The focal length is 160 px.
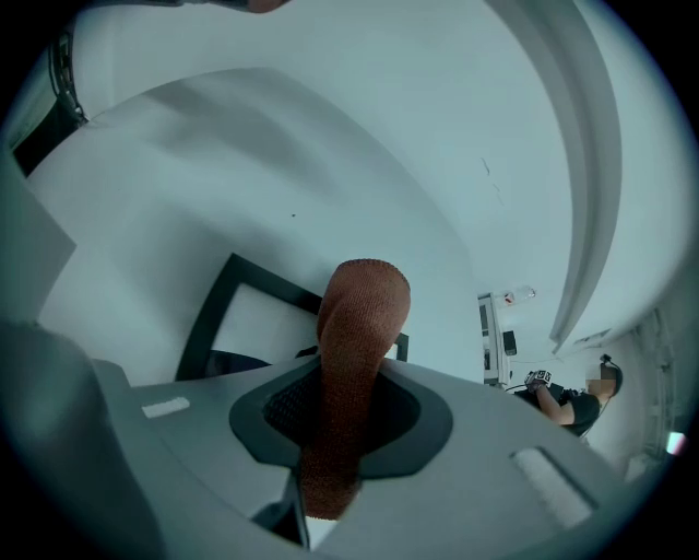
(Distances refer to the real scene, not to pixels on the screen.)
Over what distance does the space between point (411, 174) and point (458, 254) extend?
339 millimetres

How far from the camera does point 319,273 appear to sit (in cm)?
16.0

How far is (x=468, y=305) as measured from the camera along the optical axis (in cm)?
45.6

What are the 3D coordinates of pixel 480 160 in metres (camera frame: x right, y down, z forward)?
(0.458, -0.407, 0.417)

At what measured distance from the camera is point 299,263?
0.151 meters

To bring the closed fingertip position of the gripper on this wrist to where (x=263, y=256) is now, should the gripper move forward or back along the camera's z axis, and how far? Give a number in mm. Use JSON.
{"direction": "forward", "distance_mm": 24}

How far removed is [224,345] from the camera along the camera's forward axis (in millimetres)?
88

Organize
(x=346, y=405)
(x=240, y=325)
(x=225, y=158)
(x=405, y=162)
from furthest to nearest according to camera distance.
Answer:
(x=405, y=162), (x=225, y=158), (x=240, y=325), (x=346, y=405)

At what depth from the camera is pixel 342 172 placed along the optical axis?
0.814 feet

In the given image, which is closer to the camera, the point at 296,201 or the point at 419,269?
the point at 296,201

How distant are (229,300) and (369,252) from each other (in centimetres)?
17.0

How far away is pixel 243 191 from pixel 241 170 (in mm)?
32

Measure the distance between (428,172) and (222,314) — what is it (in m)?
0.689

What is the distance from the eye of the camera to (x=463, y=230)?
665mm

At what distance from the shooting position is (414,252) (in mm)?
308

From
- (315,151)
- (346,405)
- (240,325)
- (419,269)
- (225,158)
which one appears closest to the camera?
(346,405)

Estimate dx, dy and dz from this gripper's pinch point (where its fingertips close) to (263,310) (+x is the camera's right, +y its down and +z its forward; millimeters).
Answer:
(-55, -29, 5)

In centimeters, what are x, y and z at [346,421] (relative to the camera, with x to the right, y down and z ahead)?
(-0.1, 7.9, 7.3)

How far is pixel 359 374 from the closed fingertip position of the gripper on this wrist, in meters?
0.035

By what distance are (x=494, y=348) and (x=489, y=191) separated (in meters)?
0.919

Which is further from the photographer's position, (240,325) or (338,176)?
(338,176)

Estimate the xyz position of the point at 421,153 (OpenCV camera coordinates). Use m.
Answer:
(0.246, -0.421, 0.465)

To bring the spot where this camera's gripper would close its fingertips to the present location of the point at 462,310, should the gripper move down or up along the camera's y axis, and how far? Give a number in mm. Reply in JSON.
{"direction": "down", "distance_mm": 41}

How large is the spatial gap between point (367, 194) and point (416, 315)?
219mm

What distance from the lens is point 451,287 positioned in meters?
0.395

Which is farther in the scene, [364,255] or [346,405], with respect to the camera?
[364,255]

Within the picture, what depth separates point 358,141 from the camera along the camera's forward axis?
342mm
